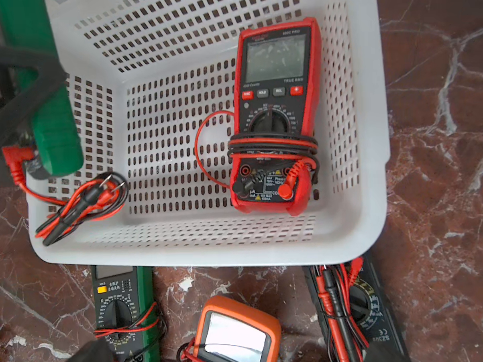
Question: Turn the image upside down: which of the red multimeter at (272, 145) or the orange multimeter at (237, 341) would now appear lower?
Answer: the red multimeter

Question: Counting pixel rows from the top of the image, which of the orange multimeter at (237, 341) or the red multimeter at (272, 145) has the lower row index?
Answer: the red multimeter

